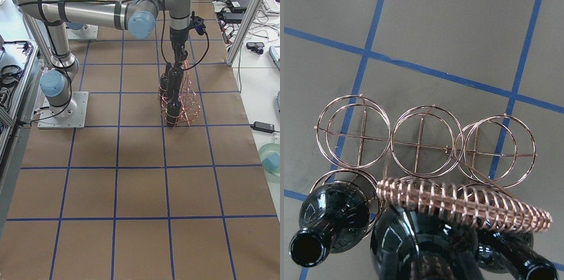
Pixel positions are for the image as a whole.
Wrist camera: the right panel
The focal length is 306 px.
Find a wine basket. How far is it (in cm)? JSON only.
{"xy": [469, 202], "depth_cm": 15.5}
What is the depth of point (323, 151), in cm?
45.4
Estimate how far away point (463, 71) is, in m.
0.47
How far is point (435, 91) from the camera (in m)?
0.47
